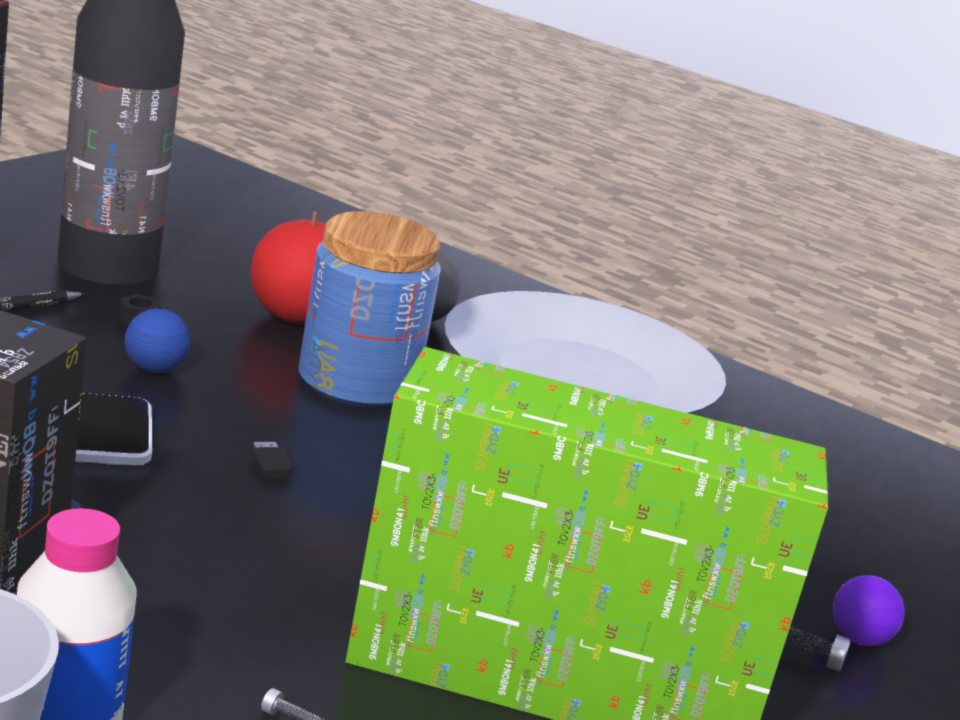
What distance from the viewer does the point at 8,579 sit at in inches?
29.57

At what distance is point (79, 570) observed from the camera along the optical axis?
2.124 ft

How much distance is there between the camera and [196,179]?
139.6 cm

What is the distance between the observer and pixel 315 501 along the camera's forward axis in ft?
3.006

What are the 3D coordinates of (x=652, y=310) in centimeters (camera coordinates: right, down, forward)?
(35.6, -10.2, 319.0)

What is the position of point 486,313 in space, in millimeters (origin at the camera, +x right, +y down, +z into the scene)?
(5, -36, 1187)

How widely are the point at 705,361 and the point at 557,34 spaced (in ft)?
14.834

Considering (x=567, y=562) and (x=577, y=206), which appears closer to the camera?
(x=567, y=562)

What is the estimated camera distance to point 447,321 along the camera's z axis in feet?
3.741

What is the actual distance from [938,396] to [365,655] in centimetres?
247.8

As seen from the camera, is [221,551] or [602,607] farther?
[221,551]

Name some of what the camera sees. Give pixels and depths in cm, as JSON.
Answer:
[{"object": "bolt", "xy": [822, 647], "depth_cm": 85.4}, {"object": "box", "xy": [582, 548], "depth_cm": 72.7}]

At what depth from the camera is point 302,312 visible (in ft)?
3.660

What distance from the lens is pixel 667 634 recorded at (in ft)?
2.412

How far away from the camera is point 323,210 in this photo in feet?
4.541

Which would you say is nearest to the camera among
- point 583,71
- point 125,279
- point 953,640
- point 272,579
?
point 272,579

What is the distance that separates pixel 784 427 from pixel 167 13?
1.759 feet

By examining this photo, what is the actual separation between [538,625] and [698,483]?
0.362ft
